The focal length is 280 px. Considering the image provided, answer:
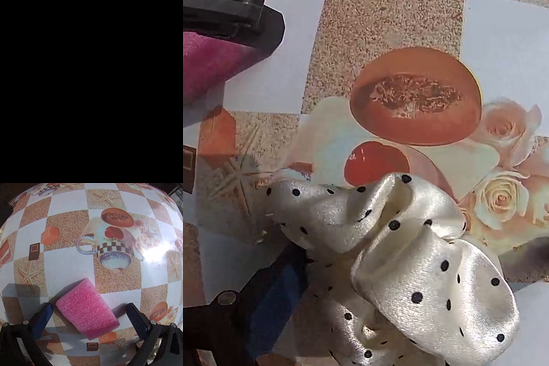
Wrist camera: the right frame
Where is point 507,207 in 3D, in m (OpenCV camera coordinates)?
(0.054, 0.011, 0.101)

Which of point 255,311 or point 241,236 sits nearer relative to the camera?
point 255,311

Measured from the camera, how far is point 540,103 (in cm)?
9.4

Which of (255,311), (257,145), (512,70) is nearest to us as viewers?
(255,311)

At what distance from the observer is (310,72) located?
11.8 centimetres

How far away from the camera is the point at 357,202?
0.304 ft

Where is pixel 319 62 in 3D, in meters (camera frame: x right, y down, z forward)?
(-0.022, -0.052, 0.117)

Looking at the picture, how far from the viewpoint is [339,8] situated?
0.11 metres

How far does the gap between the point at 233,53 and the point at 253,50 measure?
0.035 ft

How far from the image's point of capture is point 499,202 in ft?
0.33

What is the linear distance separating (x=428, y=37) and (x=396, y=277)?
0.09m

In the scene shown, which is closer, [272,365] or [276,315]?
[276,315]

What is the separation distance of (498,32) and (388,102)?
56 millimetres

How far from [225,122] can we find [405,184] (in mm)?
99

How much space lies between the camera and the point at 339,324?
96 millimetres

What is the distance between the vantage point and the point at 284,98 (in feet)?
0.40

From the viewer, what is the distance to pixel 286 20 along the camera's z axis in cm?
12.1

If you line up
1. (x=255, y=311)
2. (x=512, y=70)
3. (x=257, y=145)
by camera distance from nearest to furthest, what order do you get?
1. (x=255, y=311)
2. (x=512, y=70)
3. (x=257, y=145)

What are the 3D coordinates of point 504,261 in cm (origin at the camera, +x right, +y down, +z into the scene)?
(5.4, 3.3, 10.2)

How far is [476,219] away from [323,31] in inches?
4.14

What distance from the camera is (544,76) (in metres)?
0.09

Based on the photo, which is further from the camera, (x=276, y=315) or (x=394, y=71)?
(x=394, y=71)

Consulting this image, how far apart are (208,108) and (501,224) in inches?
6.08
